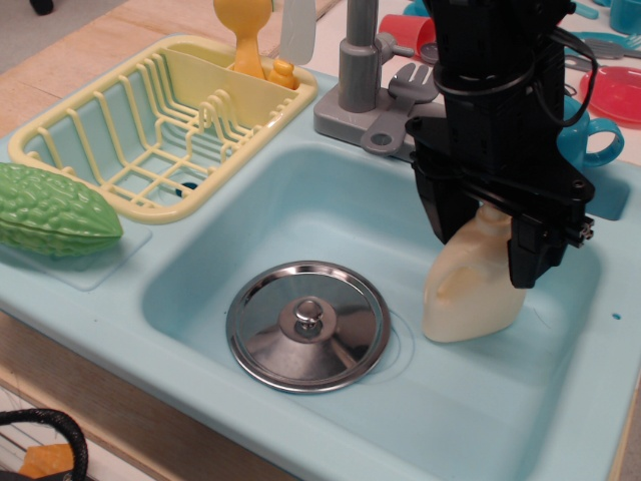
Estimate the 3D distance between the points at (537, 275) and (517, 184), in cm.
4.9
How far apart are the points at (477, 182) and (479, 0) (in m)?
0.095
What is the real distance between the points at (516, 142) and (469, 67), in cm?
4.3
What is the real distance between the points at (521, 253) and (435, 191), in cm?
5.4
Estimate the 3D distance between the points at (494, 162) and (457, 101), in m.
0.031
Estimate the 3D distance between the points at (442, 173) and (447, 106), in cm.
4.7
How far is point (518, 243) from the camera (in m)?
0.273
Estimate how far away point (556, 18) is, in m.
0.232
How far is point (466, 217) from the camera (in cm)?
33.3
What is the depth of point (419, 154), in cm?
31.5
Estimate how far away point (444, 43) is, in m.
0.239
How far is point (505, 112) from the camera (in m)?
0.246
